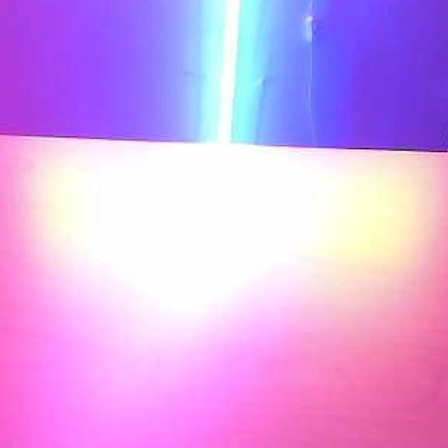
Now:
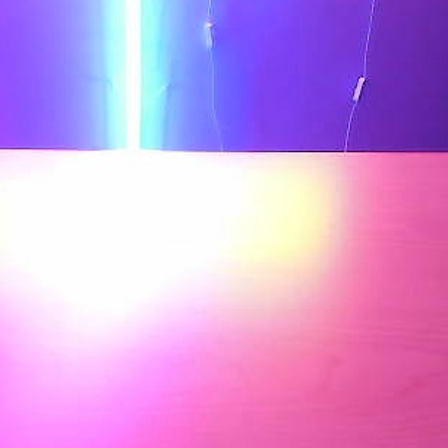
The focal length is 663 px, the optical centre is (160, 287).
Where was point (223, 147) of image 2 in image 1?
[317, 143]
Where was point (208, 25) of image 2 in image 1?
[309, 20]
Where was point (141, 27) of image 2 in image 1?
[240, 21]
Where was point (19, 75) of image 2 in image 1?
[116, 68]
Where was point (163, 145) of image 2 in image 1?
[255, 139]
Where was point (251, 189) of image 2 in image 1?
[352, 188]
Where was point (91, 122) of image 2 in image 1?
[184, 115]
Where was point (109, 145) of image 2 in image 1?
[200, 138]
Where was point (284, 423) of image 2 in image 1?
[385, 431]
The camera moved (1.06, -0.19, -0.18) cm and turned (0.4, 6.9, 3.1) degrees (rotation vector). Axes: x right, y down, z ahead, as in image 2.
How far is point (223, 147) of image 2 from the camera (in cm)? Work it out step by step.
In image 1: (317, 143)
Lens distortion: small
Without the rotation = (317, 143) rotated by (-0.4, -6.9, -3.1) degrees = (227, 145)
Disparity in x = 227 - 223 = 4 px, too small to triangulate
Estimated depth: about 202.4 cm
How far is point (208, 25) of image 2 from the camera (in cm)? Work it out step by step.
In image 1: (309, 20)
Lens distortion: small
Without the rotation = (309, 20) rotated by (-0.4, -6.9, -3.1) degrees = (213, 25)
Disparity in x = 213 - 208 = 5 px, too small to triangulate
Estimated depth: about 186.1 cm
